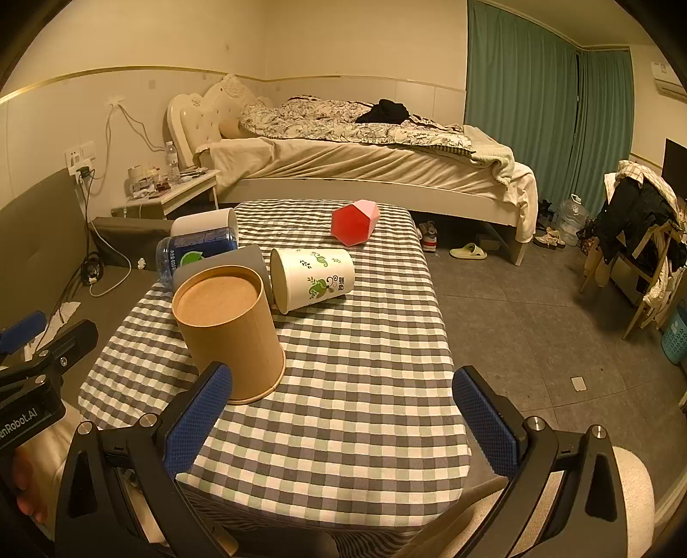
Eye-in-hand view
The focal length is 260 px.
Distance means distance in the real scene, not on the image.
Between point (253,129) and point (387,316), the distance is 5.2 feet.
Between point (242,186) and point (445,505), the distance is 4.9 feet.
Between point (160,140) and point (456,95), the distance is 8.7 feet.
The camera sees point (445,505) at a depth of 0.4 feet.
